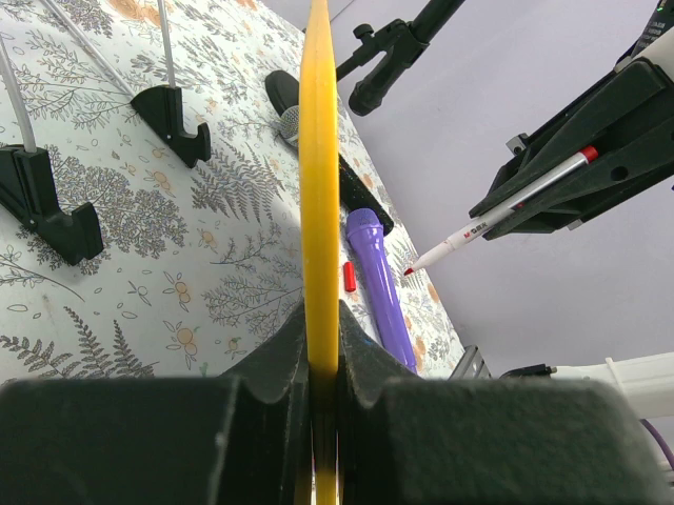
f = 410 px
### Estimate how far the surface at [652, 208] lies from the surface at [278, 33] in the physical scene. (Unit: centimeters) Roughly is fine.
Best guess: 68 cm.

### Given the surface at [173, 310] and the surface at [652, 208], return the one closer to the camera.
Should be the surface at [173, 310].

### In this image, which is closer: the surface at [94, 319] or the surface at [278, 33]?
The closer one is the surface at [94, 319].

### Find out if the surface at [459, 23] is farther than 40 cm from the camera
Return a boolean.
True

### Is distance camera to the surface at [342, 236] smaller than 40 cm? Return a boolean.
False

